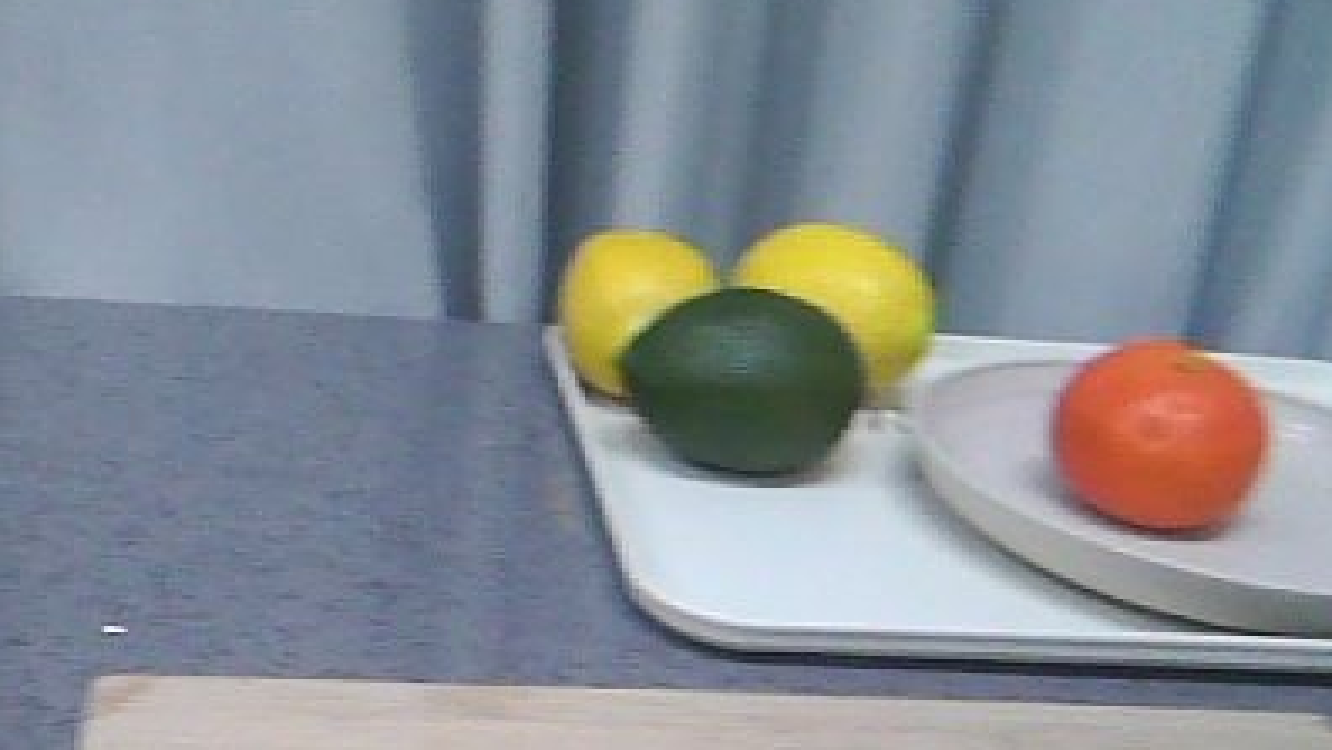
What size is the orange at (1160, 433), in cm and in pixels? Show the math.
Actual span ~ 6.6 cm
Edge pixels: (1160, 341), (1160, 529)
Span in the image = 529 - 341 = 188 px
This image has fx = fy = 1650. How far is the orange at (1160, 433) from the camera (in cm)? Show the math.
Distance from the camera = focal length * actual span / span in the image = 1650 * 6.6 / 188 = 57.9 cm
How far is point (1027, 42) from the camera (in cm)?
73.2
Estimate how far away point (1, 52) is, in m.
0.633
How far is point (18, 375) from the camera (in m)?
0.615
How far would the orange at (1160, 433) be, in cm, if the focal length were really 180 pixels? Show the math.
Distance from the camera = focal length * actual span / span in the image = 180 * 6.6 / 188 = 6.3 cm
